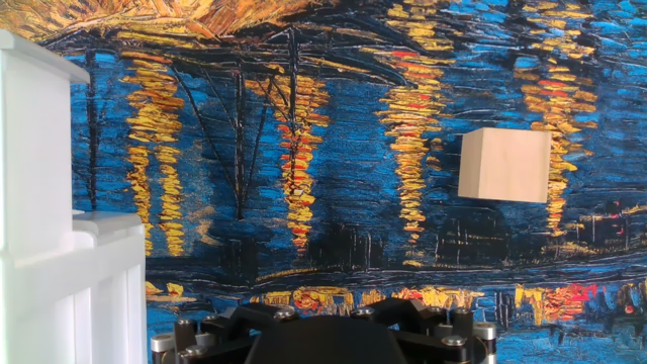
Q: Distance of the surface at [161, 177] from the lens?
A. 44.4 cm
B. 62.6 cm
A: A
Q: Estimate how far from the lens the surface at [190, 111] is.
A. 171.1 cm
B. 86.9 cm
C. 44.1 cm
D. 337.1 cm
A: C
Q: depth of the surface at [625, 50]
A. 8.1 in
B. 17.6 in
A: B
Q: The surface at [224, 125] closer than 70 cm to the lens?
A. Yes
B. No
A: A
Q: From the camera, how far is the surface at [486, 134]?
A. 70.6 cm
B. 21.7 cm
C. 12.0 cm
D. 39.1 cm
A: D
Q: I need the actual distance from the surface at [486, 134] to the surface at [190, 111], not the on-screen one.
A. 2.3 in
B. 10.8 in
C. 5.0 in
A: B
